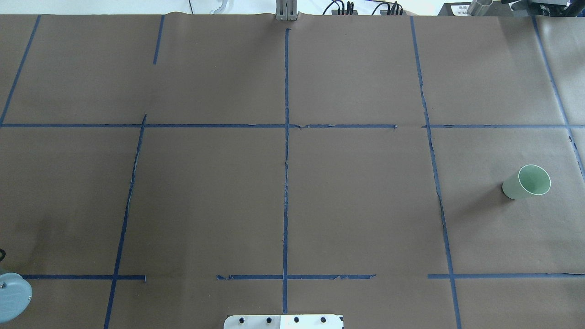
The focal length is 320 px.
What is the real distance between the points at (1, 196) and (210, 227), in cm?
55.1
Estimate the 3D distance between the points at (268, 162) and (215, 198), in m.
0.168
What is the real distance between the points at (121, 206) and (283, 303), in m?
0.478
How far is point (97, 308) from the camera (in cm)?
72.8
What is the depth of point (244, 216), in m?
0.807
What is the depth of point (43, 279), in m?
0.745
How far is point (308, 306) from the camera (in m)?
0.734
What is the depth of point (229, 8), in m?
1.192
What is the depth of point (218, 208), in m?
0.816
